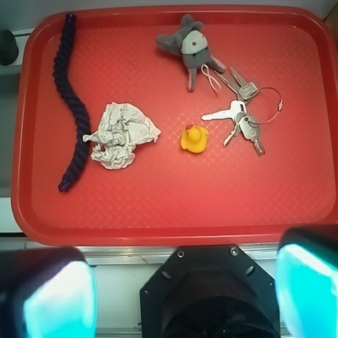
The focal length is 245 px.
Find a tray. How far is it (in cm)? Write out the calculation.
Pixel: (185, 221)
Edge pixels: (177, 6), (185, 245)
Apparent span = √((185 − 177)² + (245 − 6)²) = 239 px
Real span ≈ 29.0 cm
Depth = focal length × real span ÷ apparent span = 245 × 29.0 ÷ 239 = 29.7 cm
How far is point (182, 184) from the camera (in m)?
0.28
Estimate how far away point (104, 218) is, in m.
0.28
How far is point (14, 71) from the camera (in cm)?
30.8
